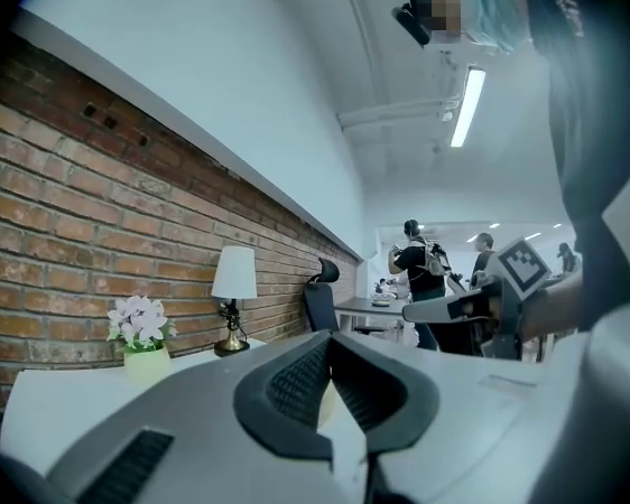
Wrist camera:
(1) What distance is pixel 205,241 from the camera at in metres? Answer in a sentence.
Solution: The camera is 0.563 metres from pixel 205,241.
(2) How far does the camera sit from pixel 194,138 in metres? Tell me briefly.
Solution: Roughly 0.414 metres from the viewpoint.
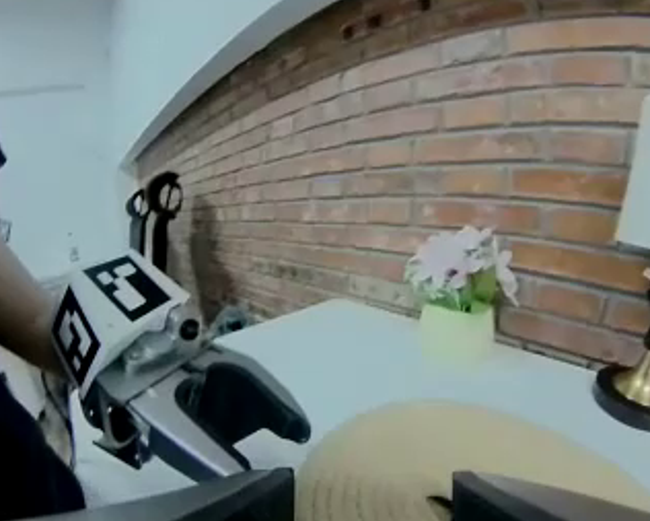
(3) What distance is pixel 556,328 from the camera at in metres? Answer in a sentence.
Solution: The camera is 0.417 metres from pixel 556,328.
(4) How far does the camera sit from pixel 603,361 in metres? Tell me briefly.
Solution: Roughly 0.358 metres from the viewpoint.
